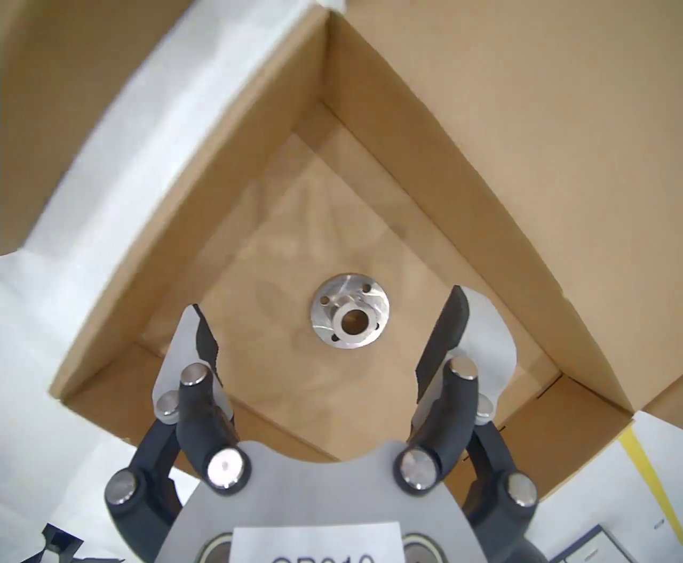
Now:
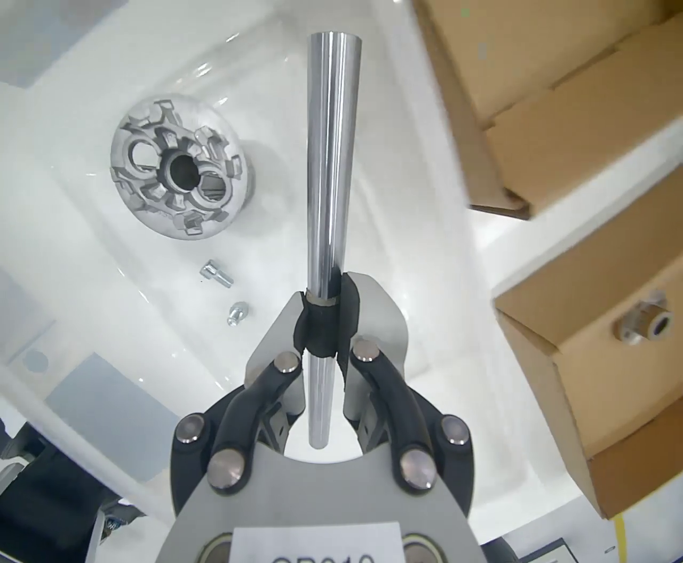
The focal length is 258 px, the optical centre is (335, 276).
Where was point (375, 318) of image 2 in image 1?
moved
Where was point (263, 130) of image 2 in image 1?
out of view
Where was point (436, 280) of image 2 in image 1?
[76, 316]
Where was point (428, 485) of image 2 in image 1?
on the gripper
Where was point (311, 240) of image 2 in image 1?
out of view
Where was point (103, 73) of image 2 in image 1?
out of view
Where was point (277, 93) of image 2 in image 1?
out of view
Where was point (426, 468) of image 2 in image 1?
on the gripper
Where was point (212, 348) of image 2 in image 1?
out of view
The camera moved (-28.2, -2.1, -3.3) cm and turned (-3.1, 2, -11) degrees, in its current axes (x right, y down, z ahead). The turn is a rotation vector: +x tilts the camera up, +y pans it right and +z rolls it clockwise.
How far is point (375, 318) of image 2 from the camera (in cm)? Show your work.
Match in image 1: it moved, so can't triangulate
Depth ≈ 9.7 cm
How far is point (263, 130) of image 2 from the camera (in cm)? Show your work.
Match in image 1: out of view, so can't triangulate
Depth ≈ 16.1 cm
